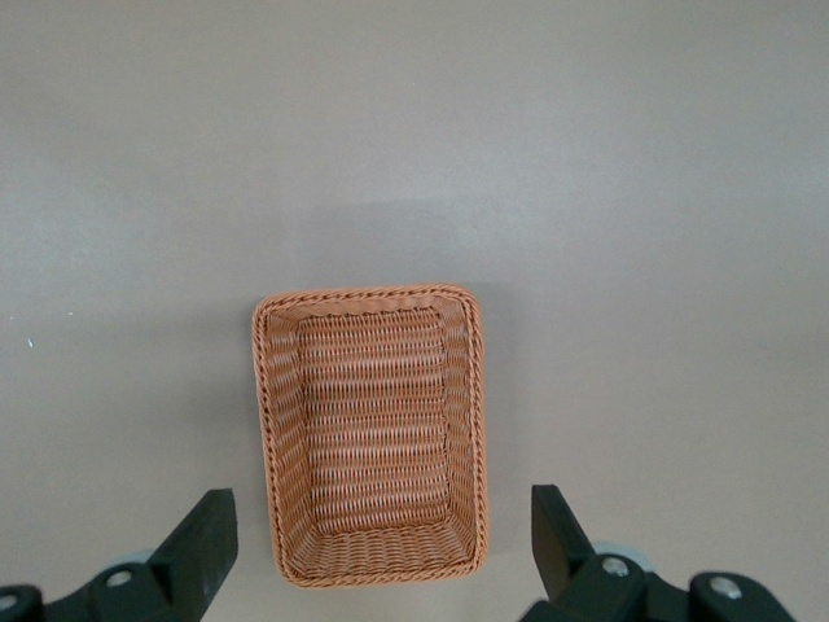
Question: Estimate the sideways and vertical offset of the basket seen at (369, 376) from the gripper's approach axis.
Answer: 4.2 centimeters left; 6.7 centimeters down

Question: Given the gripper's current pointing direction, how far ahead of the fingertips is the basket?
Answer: 43.5 centimeters

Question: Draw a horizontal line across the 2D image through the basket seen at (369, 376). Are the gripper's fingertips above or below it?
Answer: below

